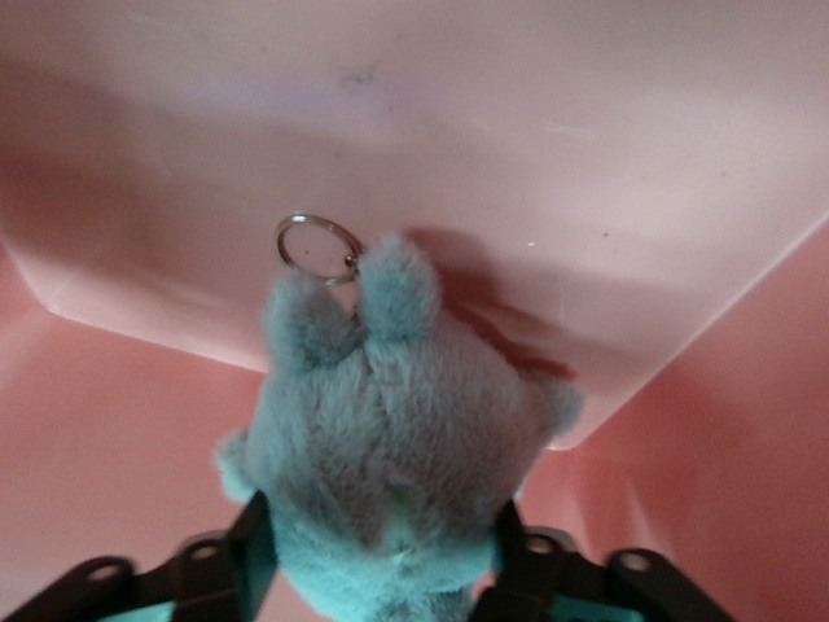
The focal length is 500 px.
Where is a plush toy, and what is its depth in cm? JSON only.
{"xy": [395, 433], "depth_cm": 11.5}
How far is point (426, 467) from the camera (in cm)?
11.5
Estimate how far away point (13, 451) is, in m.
0.168
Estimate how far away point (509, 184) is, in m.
0.116
